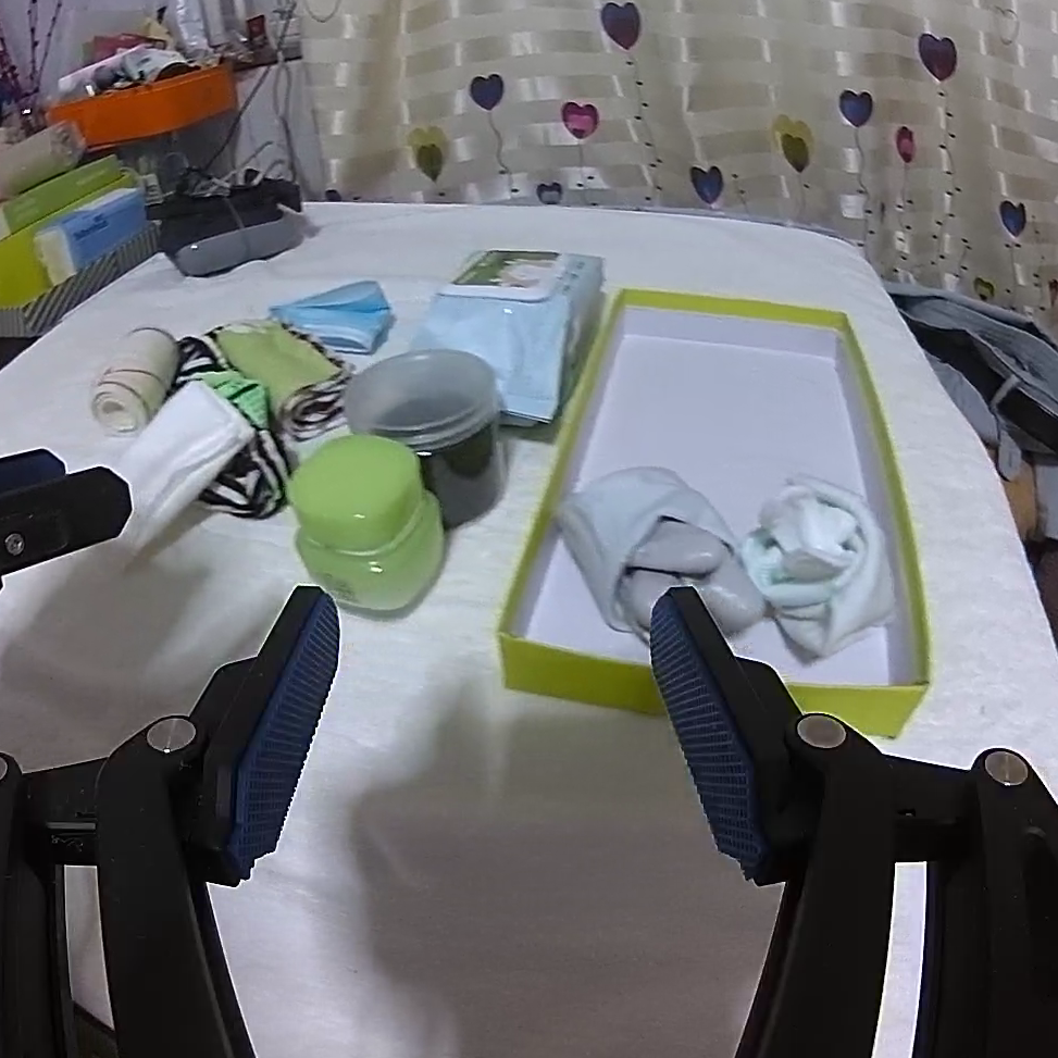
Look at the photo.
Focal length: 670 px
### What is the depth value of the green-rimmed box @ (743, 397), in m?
It's about 0.369 metres away.

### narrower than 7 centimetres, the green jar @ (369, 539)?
Yes.

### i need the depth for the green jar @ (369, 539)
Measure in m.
0.239 metres, roughly.

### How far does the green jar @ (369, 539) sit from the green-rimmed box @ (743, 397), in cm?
Roughly 23.9 centimetres.

